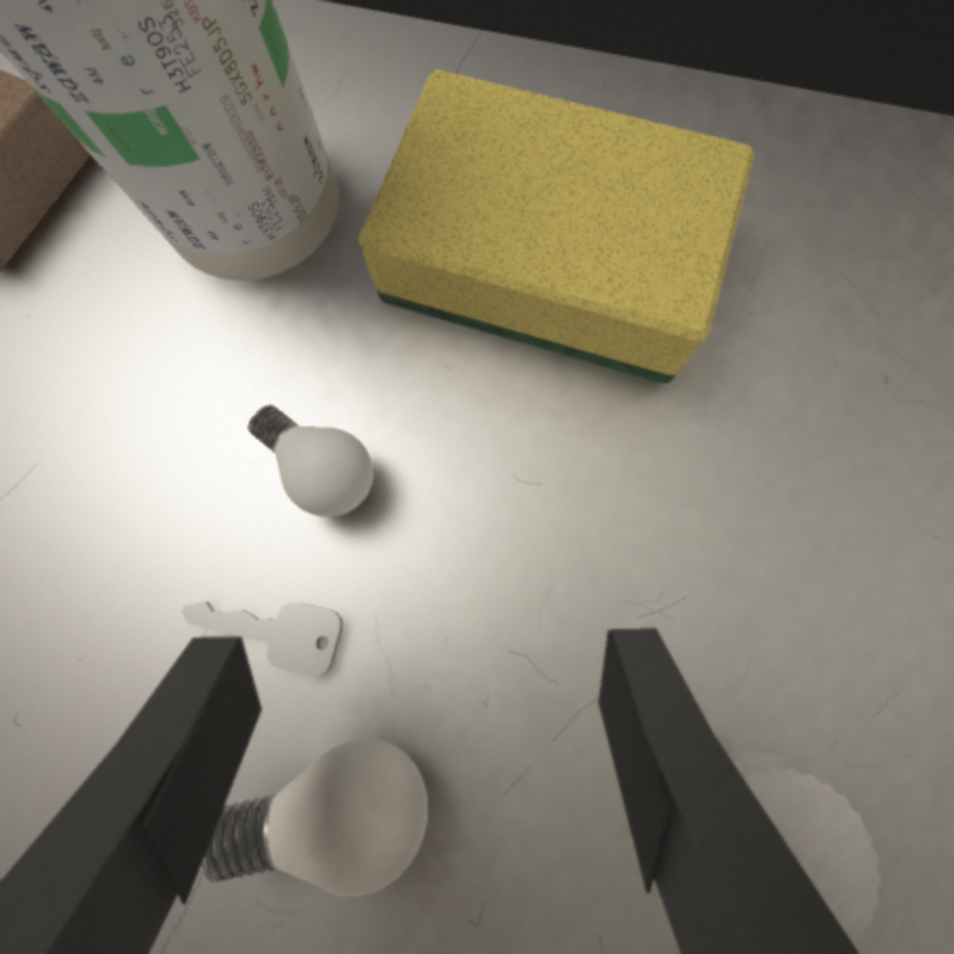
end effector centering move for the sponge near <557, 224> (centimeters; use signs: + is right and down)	[3.5, -8.0]
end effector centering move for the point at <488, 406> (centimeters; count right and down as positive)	[1.5, -2.4]
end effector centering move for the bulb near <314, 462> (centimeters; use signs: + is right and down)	[-3.4, -2.1]
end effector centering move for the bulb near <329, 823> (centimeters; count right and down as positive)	[-2.4, 4.0]
